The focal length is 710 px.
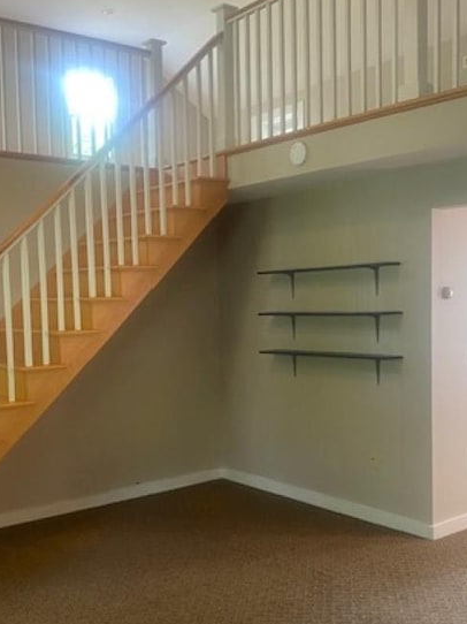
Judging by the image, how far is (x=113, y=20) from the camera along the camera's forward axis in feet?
21.9

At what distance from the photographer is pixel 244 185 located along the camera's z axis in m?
4.87

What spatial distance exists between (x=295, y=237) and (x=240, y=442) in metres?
1.73

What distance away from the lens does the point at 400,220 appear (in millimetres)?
4524

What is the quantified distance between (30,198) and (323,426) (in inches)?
102

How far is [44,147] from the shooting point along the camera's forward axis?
595 centimetres

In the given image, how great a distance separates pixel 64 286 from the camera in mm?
4649

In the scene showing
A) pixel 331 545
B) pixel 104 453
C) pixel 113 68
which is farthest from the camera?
pixel 113 68

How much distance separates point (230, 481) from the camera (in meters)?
5.78

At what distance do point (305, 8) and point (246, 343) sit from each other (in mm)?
2452

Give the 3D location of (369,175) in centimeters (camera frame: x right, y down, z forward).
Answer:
(87, -87, 465)

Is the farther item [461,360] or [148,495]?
[148,495]

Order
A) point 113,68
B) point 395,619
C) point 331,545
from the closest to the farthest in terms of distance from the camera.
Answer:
point 395,619 → point 331,545 → point 113,68

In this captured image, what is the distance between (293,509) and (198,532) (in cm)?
81

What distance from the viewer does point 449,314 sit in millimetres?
4453

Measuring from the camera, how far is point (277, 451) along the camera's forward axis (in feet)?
17.8

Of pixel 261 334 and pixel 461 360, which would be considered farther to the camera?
pixel 261 334

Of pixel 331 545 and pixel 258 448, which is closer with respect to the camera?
pixel 331 545

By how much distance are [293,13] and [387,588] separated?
3307 millimetres

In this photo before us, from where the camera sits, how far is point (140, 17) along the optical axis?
21.8 feet

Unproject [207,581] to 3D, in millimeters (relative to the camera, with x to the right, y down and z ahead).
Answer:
(-138, 1447, 3720)

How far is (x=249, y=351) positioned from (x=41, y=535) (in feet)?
6.94

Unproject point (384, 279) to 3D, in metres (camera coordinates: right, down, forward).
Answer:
(0.97, -0.21, 4.63)
